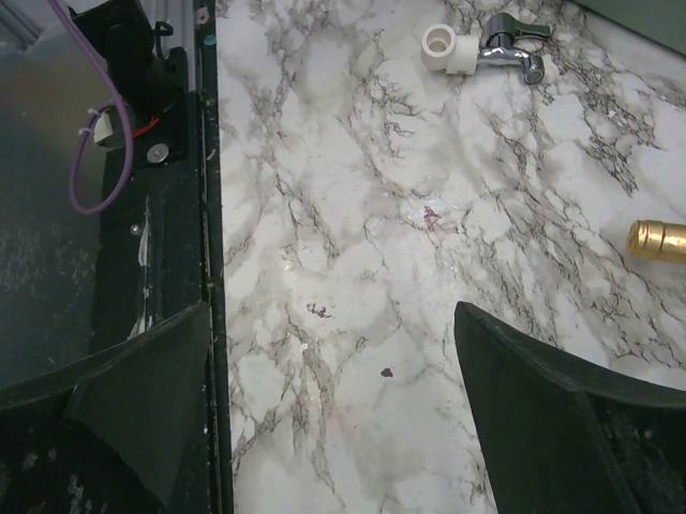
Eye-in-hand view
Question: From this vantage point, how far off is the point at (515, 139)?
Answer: 0.405 m

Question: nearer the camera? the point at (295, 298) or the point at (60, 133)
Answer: the point at (295, 298)

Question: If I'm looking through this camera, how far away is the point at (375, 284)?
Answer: 0.377 m

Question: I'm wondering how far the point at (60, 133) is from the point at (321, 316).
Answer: 0.476 m

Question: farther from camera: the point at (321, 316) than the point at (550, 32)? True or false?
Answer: false

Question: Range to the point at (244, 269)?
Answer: 0.415 m

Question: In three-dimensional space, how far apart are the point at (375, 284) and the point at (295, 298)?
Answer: 0.076 m

